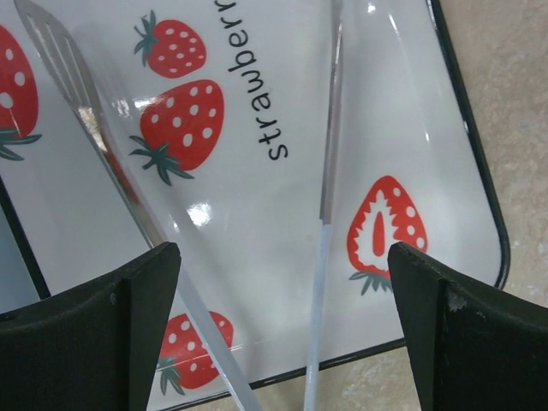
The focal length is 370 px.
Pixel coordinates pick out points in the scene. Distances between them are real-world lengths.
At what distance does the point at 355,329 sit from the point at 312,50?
163 millimetres

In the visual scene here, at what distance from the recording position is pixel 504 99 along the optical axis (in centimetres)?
20.0

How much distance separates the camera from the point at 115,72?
0.218m

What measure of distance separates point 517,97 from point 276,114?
134 mm

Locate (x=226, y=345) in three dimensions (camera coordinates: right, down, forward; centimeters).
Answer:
(-2.8, 8.1, 21.5)

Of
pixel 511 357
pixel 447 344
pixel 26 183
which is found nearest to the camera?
pixel 511 357

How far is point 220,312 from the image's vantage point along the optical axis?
0.227 m

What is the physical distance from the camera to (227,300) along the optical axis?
22.6cm

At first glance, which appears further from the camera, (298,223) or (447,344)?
(298,223)

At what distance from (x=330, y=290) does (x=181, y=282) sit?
8.9cm

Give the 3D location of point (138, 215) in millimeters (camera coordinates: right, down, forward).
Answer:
(-79, 6, 219)

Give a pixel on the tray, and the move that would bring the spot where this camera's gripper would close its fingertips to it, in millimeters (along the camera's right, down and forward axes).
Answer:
[431, 128], offset (84, -60, 53)

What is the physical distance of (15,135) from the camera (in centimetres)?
22.6

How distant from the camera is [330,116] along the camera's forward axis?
209 mm

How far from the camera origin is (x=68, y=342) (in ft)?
0.248

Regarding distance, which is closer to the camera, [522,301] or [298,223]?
[522,301]

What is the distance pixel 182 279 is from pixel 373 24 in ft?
0.596

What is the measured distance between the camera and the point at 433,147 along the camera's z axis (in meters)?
0.203
